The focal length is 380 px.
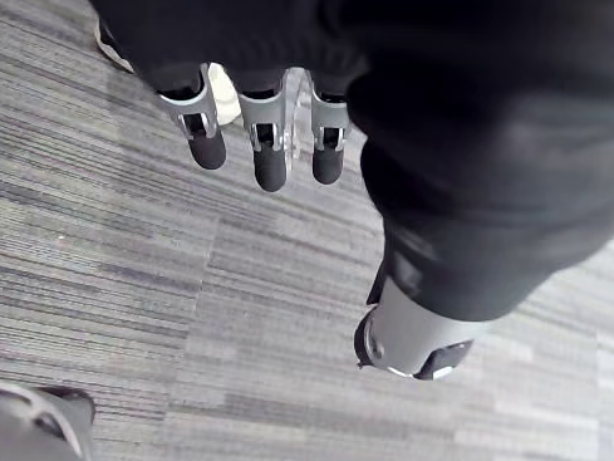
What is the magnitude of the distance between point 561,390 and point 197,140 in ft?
2.988

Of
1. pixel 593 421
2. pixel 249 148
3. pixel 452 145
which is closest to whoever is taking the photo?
pixel 452 145

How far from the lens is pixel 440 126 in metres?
0.055

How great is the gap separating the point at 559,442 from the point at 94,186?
942 mm

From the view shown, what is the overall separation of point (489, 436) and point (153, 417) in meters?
0.570

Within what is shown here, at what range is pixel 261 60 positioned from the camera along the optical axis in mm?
81

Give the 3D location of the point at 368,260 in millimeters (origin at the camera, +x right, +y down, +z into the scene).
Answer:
(110, 54, 651)

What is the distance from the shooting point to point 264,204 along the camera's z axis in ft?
1.969

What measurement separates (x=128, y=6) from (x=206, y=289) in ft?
1.640

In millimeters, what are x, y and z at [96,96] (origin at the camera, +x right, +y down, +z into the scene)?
(-294, -188, 540)

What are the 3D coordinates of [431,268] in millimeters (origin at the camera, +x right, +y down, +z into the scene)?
(24, 7, 72)

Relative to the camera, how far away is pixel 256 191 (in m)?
0.599

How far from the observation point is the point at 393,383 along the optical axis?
620mm

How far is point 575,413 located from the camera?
2.504ft

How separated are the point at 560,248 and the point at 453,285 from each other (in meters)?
0.019

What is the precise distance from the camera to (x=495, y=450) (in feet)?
2.195

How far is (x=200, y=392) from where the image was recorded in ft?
1.676

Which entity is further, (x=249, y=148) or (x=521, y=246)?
(x=249, y=148)

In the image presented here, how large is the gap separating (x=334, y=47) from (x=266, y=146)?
94mm

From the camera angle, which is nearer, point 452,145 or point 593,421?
point 452,145

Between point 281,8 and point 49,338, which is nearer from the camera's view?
point 281,8

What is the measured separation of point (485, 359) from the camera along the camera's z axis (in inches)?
27.68

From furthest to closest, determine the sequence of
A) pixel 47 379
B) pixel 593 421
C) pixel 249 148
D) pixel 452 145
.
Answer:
pixel 593 421, pixel 249 148, pixel 47 379, pixel 452 145
